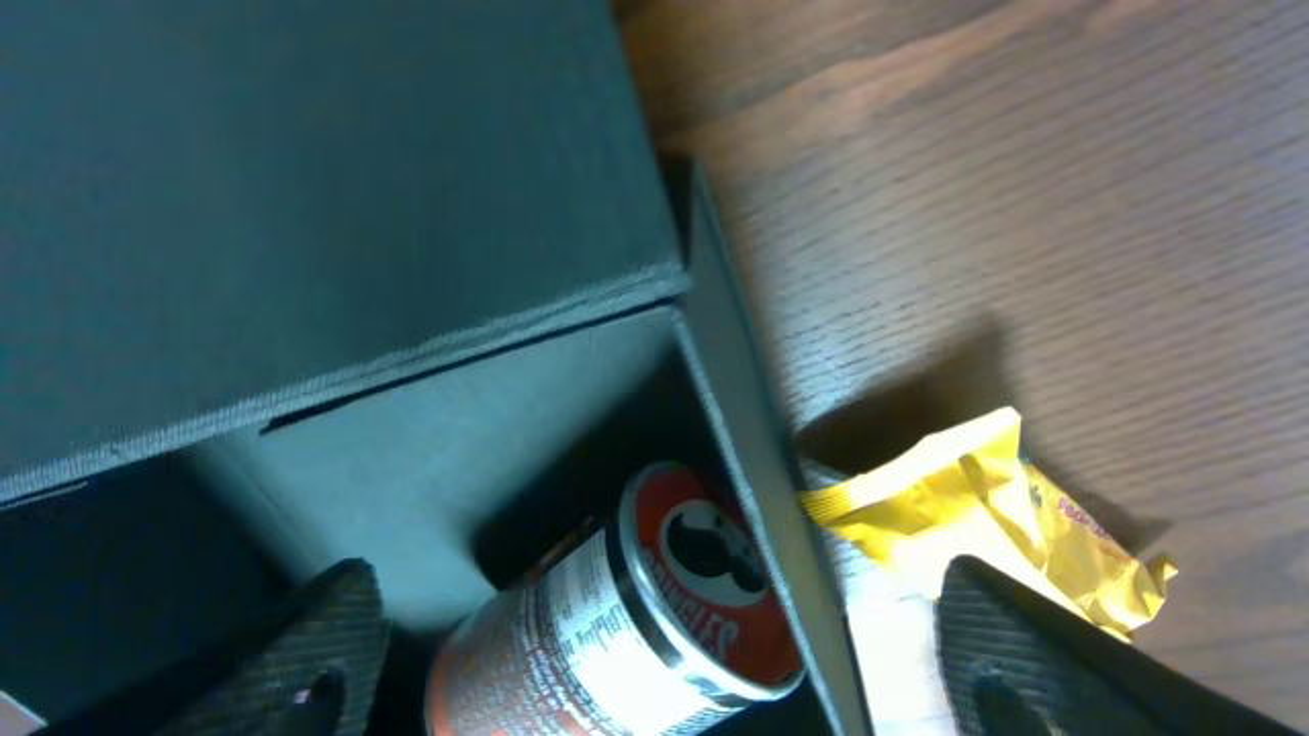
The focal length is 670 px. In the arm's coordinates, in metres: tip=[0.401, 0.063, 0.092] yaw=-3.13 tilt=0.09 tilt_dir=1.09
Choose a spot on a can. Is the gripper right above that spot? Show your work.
Can: at (635, 645)
Going straight down, the gripper lands at: (667, 308)
Gap right in the image ~ -0.005 m
Gap up in the image ~ -0.061 m
Image right, in the arm's axes = (cos(yaw), sin(yaw)) = (cos(-3.13), sin(-3.13)) = (-1.000, -0.012)
Image up, in the arm's axes = (-sin(yaw), cos(yaw)) = (0.012, -1.000)
Move = gap right * image right + gap up * image up = -0.005 * (-1.000, -0.012) + (-0.061) * (0.012, -1.000) = (0.004, 0.061) m
Target = tip + move = (0.401, 0.063) + (0.004, 0.061) = (0.405, 0.124) m
Length of the move = sqrt(0.004**2 + 0.061**2) = 0.061 m
Lined up (within 0.02 m)? 0.061 >= 0.02, so no
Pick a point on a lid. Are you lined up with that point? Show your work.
Lid: at (698, 553)
Going straight down, the gripper lands at: (667, 308)
Gap right in the image ~ 0.010 m
Gap up in the image ~ -0.053 m
Image right, in the arm's axes = (cos(yaw), sin(yaw)) = (cos(-3.13), sin(-3.13)) = (-1.000, -0.012)
Image up, in the arm's axes = (-sin(yaw), cos(yaw)) = (0.012, -1.000)
Move = gap right * image right + gap up * image up = 0.010 * (-1.000, -0.012) + (-0.053) * (0.012, -1.000) = (-0.011, 0.053) m
Target = tip + move = (0.401, 0.063) + (-0.011, 0.053) = (0.390, 0.116) m
Length of the move = sqrt((-0.011)**2 + 0.053**2) = 0.054 m
Lined up (within 0.02 m)? 0.054 >= 0.02, so no
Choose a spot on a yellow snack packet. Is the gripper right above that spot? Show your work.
Yellow snack packet: at (956, 499)
Going straight down, the gripper lands at: (667, 308)
Gap right in the image ~ 0.081 m
Gap up in the image ~ -0.044 m
Image right, in the arm's axes = (cos(yaw), sin(yaw)) = (cos(-3.13), sin(-3.13)) = (-1.000, -0.012)
Image up, in the arm's axes = (-sin(yaw), cos(yaw)) = (0.012, -1.000)
Move = gap right * image right + gap up * image up = 0.081 * (-1.000, -0.012) + (-0.044) * (0.012, -1.000) = (-0.082, 0.043) m
Target = tip + move = (0.401, 0.063) + (-0.082, 0.043) = (0.319, 0.106) m
Length of the move = sqrt((-0.082)**2 + 0.043**2) = 0.093 m
Lined up (within 0.02 m)? 0.093 >= 0.02, so no
